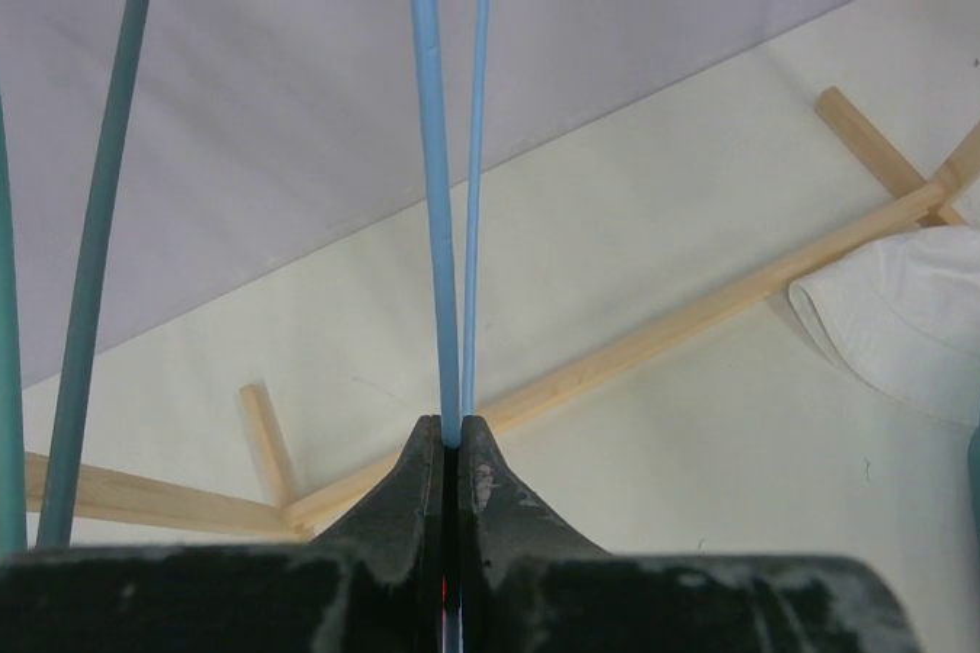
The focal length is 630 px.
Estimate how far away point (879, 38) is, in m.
0.59
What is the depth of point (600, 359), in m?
0.50
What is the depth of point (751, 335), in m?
0.52
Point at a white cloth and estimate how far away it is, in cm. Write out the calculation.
Position in the image: (942, 296)
Endpoints: (929, 228), (929, 414)
Size in the image = 414 - 228 = 186 px
Real size ≈ 14.0 cm
Depth = focal length * real size / size in the image = 630 * 14.0 / 186 = 47.4 cm
